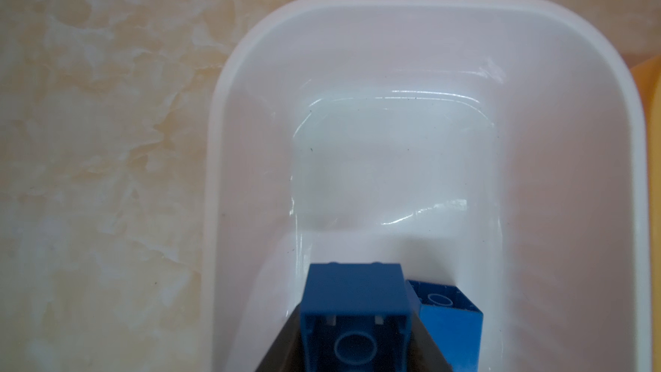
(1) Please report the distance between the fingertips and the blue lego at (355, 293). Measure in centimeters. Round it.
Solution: roughly 2 centimeters
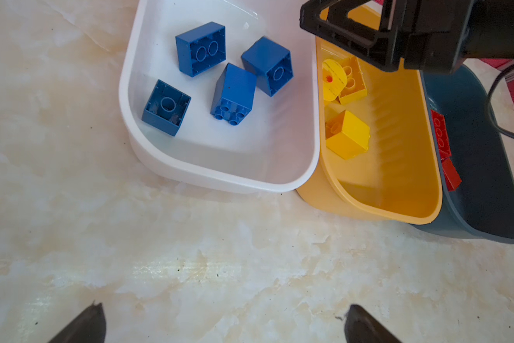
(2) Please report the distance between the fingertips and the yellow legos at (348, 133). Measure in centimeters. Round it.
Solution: roughly 25 centimeters
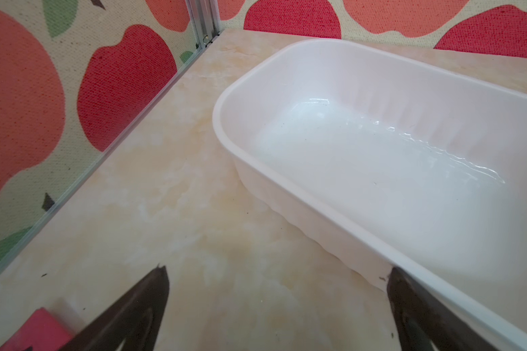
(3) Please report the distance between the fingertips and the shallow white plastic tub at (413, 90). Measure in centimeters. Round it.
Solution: roughly 19 centimeters
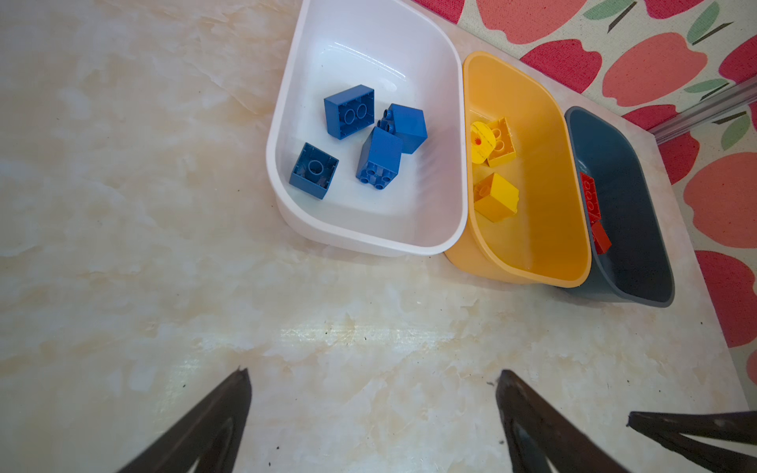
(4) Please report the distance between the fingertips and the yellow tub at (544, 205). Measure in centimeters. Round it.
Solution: roughly 33 centimeters
